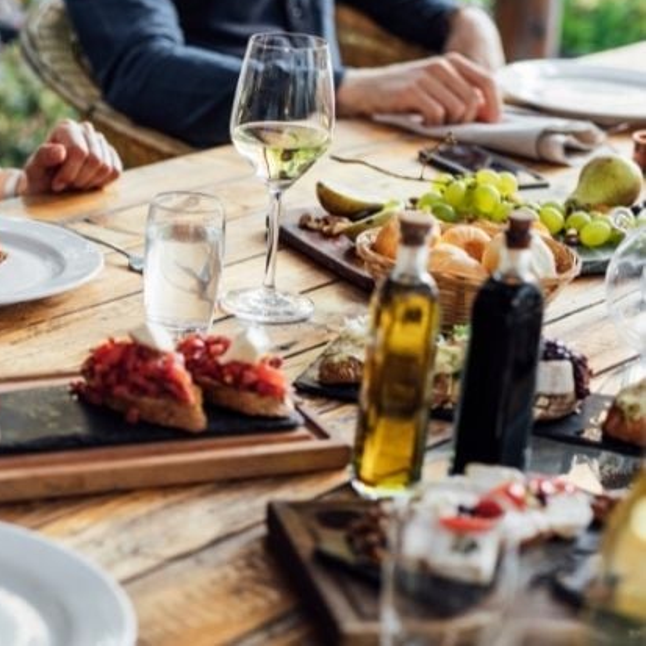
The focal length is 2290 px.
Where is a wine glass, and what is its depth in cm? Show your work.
Pixel: (280, 146)
Edge pixels: (265, 321), (290, 36)
Size in pixels = √((290 - 265)² + (321 - 36)²) = 286 px
Real size ≈ 22.6 cm
Distance = focal length · real size / size in pixels = 2290 · 22.6 / 286 = 181.0 cm
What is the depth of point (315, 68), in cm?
179.7
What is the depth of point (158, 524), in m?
1.461
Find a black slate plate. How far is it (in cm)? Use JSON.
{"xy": [44, 429], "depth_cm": 151.4}
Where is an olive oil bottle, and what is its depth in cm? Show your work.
Pixel: (398, 371)
Edge pixels: (382, 496), (416, 215)
Size in pixels = √((416 - 382)² + (496 - 215)²) = 283 px
Real size ≈ 18.0 cm
Distance = focal length · real size / size in pixels = 2290 · 18.0 / 283 = 145.7 cm
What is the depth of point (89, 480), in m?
1.485
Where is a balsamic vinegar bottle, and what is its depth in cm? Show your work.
Pixel: (502, 360)
Edge pixels: (490, 463), (521, 210)
Size in pixels = √((521 - 490)² + (463 - 210)²) = 255 px
Real size ≈ 15.9 cm
Distance = focal length · real size / size in pixels = 2290 · 15.9 / 255 = 142.8 cm
